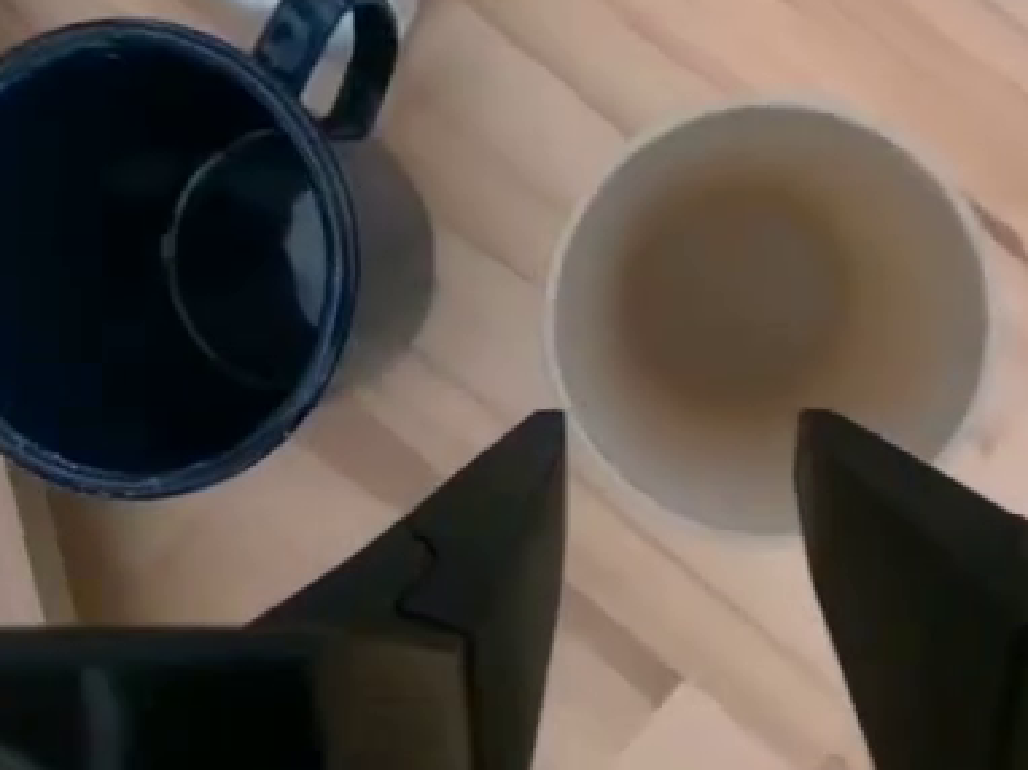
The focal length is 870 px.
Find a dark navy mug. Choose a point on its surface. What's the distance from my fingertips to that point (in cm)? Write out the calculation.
Where the fingertips would meet: at (697, 439), depth: about 10.9 cm
Dark navy mug: at (135, 262), depth: about 25.1 cm
Ahead = object depth - fingertip depth = 25.1 - 10.9 = 14.2 cm
Right of the fingertips: about -14.9 cm
Down from the fingertips: about -2.7 cm
Total distance = sqrt(ahead^2 + right^2 + down^2) = sqrt(14.2^2 + (-14.9)^2 + (-2.7)^2) = 20.8 cm
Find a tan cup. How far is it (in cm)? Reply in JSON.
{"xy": [768, 316], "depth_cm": 26.1}
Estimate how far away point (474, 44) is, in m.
0.266
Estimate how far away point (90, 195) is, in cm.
22.8
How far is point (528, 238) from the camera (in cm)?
26.9
